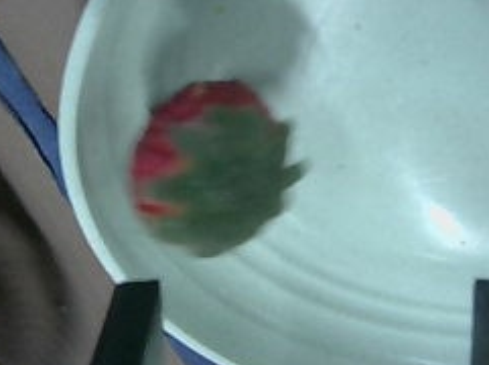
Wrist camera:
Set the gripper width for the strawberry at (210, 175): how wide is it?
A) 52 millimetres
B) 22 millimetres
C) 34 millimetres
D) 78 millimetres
C) 34 millimetres
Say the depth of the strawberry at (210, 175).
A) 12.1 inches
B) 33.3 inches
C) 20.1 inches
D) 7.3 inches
D) 7.3 inches
